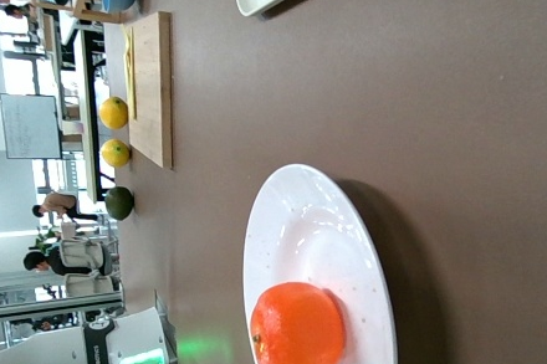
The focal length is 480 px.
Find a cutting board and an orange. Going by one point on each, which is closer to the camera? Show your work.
Cutting board: pixel (149, 126), depth ≈ 85.9 cm
Orange: pixel (296, 317), depth ≈ 33.2 cm
Comparison: 33.2 < 85.9
Closer: orange
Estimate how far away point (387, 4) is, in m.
0.288
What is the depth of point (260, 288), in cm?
43.6
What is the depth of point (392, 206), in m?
0.301
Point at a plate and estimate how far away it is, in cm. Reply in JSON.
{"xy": [307, 236], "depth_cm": 38.2}
